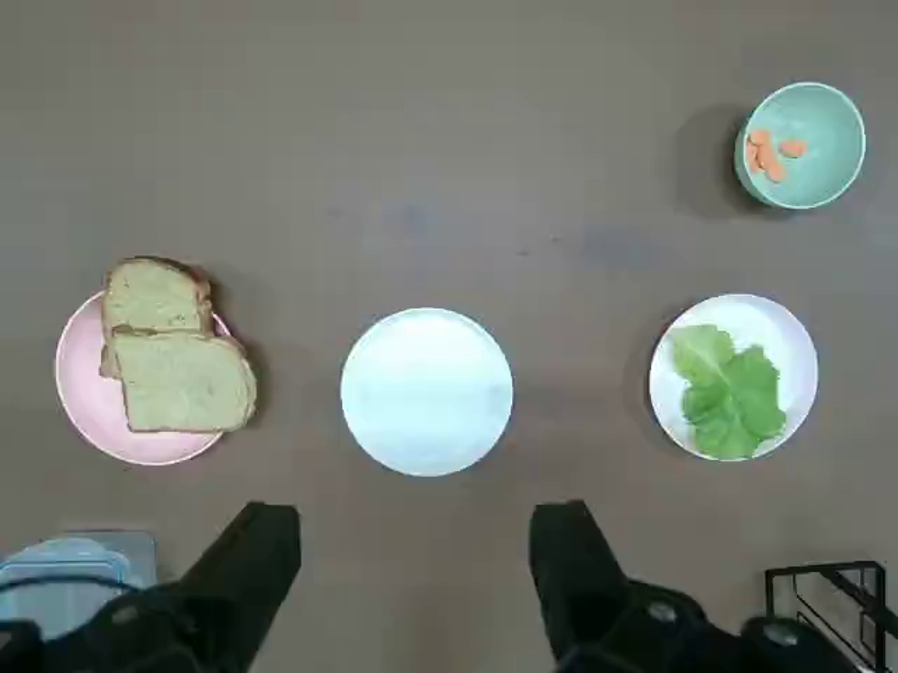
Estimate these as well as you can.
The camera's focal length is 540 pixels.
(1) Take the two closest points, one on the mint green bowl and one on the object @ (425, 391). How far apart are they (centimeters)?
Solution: 29.4 centimetres.
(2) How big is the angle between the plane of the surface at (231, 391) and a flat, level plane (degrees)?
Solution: 5°.
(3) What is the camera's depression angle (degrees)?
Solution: 84°.
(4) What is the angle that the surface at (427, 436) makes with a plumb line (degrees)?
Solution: 89°.
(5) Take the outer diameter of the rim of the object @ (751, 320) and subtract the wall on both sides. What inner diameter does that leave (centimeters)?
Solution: 17.0 centimetres.
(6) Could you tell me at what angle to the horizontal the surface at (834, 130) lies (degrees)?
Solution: 55°.
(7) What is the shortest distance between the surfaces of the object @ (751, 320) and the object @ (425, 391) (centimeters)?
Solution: 14.9 centimetres.
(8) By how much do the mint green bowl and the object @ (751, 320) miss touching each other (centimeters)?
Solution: 9.2 centimetres.
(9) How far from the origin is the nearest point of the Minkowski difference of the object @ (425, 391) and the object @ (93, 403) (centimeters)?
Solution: 13.5 centimetres.
